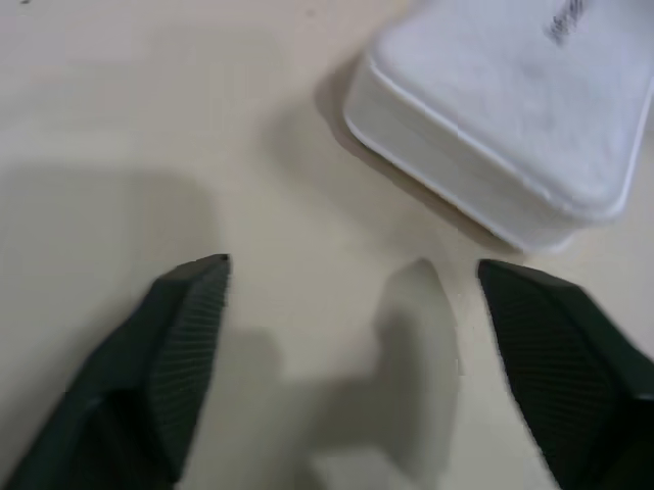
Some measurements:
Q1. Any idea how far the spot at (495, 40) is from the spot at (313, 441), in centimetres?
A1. 11.6 centimetres

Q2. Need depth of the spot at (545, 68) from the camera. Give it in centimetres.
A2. 11.2 centimetres

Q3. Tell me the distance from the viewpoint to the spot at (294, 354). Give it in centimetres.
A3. 9.7 centimetres

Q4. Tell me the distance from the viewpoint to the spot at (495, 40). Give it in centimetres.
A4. 11.2 centimetres

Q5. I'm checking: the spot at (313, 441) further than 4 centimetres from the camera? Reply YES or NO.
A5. YES

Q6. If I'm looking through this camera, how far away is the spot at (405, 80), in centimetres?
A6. 9.9 centimetres

